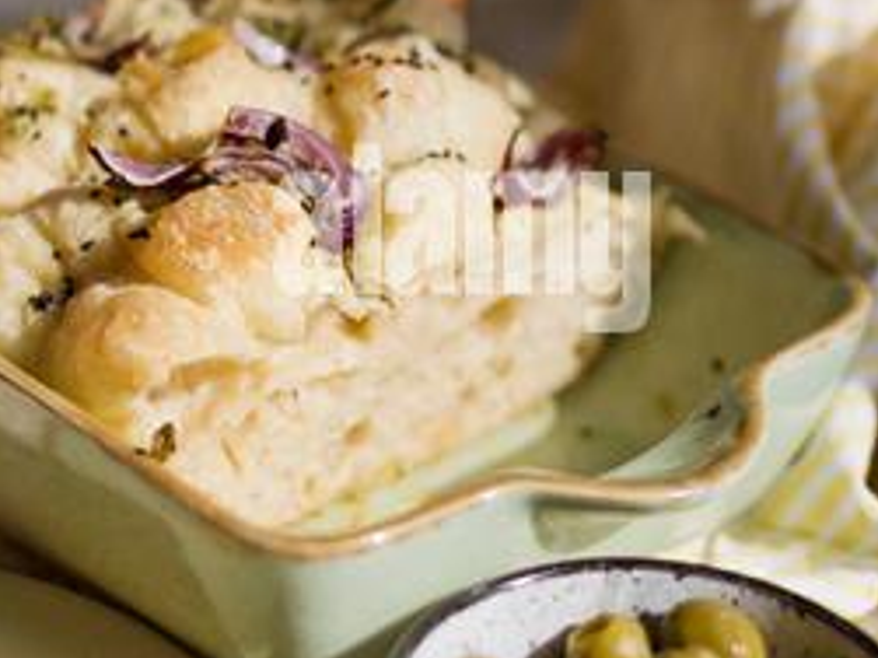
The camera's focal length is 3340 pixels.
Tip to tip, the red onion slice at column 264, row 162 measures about 7 centimeters.
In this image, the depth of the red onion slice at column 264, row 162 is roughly 80 centimeters.
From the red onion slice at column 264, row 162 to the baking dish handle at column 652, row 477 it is 12 centimeters.
